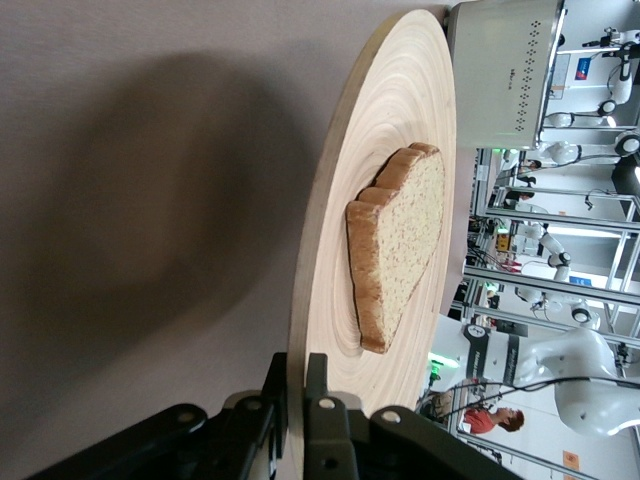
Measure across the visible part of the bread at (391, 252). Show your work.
Actual span ≈ 12.1 cm
Opposite edges: (388, 348), (396, 152)
Span in the image = √((396 - 388)² + (348 - 152)²) = 196 px
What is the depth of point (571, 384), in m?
0.768
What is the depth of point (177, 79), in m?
0.187
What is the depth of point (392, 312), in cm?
23.7
